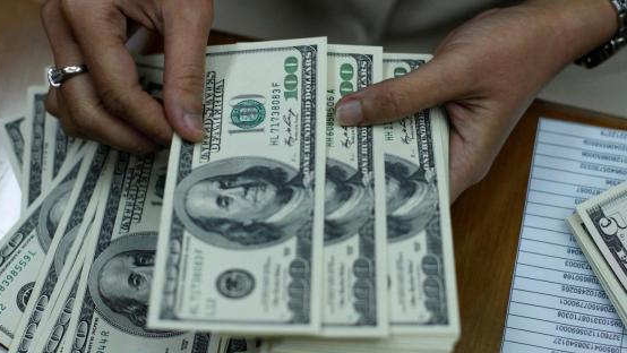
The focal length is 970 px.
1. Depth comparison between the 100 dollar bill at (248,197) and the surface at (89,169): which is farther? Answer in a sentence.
As for the 100 dollar bill at (248,197) and the surface at (89,169), the farther away is the surface at (89,169).
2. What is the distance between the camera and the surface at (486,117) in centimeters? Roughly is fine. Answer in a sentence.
From where the picture was taken, the surface at (486,117) is about 49 centimeters away.
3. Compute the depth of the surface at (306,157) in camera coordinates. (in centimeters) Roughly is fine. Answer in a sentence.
The image puts the surface at (306,157) at a depth of 46 centimeters.
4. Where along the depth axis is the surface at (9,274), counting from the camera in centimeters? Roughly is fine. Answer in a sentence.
Seen from the camera, the surface at (9,274) lies at a depth of 53 centimeters.
